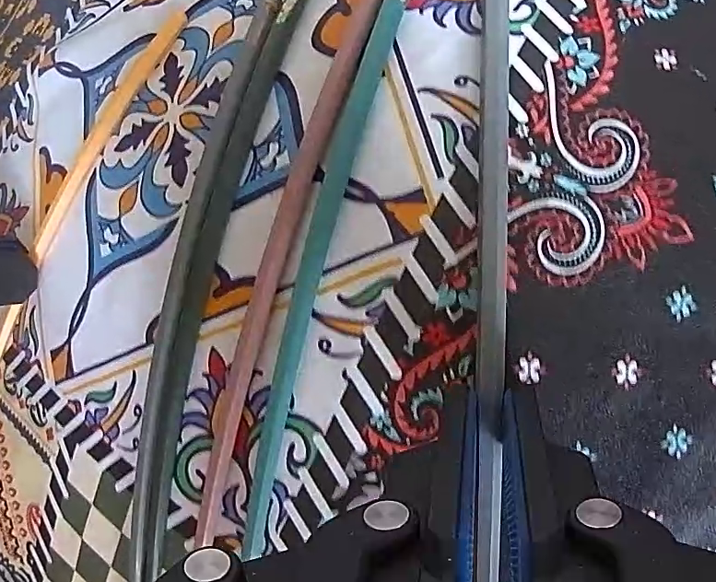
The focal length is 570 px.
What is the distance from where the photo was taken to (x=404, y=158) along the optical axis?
14.6 centimetres

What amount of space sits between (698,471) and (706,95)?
96mm

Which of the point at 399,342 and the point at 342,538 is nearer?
the point at 342,538

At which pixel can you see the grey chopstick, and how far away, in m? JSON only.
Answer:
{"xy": [493, 169], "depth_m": 0.134}

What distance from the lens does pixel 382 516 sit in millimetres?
81

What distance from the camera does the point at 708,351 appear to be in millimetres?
113

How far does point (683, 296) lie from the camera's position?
11.7 centimetres

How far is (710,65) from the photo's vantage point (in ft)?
0.398

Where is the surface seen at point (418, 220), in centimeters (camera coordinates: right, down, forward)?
(1.5, -1.8, 14.2)

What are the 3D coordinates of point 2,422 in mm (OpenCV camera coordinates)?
(-143, 52, 189)

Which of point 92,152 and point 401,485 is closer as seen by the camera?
point 401,485

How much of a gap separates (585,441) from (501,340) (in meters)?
0.031

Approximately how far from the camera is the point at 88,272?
18.1 centimetres

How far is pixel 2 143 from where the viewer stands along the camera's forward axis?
21.7cm

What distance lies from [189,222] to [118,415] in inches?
2.54

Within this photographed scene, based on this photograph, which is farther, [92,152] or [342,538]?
[92,152]

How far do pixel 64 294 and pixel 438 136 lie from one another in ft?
0.453

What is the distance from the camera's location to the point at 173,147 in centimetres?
17.5
